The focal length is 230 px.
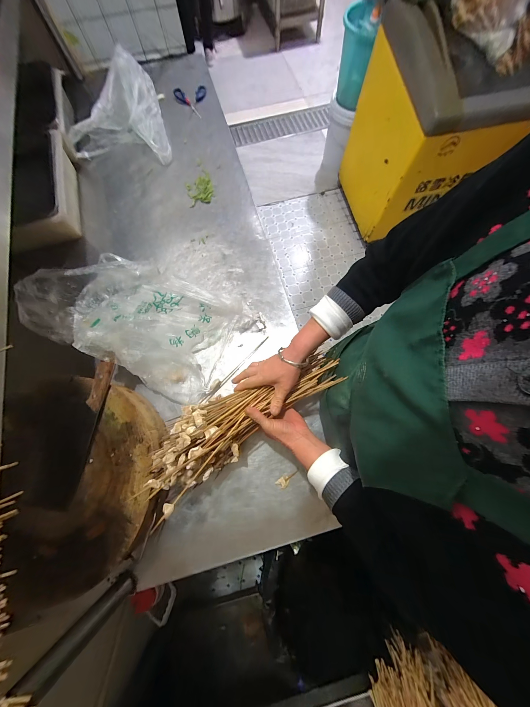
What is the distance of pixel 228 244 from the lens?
0.715m

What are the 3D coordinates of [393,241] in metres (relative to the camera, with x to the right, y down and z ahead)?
(0.189, -0.166, 0.344)

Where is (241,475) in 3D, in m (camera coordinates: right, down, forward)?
(-0.054, 0.280, 0.538)

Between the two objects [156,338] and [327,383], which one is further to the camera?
[156,338]

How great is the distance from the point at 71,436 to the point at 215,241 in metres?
0.624

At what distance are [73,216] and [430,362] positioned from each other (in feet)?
3.059

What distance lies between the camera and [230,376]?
607 mm

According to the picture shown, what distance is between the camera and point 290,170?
1.748 m

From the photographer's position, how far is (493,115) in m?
0.938

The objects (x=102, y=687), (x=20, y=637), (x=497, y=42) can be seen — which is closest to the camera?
(x=20, y=637)

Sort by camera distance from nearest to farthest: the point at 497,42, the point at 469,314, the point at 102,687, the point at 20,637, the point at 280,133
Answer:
the point at 469,314 → the point at 20,637 → the point at 102,687 → the point at 497,42 → the point at 280,133

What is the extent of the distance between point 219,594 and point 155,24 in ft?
7.732

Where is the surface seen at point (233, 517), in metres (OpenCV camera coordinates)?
(-0.070, 0.360, 0.513)

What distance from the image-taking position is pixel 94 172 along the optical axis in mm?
814

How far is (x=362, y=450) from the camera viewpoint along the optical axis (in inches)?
11.27

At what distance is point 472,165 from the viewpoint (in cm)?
110.8

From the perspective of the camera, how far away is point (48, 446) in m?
0.495

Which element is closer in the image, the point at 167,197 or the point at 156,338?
the point at 156,338

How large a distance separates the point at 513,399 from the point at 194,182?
0.979m

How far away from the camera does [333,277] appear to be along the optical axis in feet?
4.939

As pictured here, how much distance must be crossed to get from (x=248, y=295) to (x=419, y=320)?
481 mm

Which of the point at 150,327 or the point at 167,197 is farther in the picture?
the point at 167,197

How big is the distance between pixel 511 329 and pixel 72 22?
1.605 m
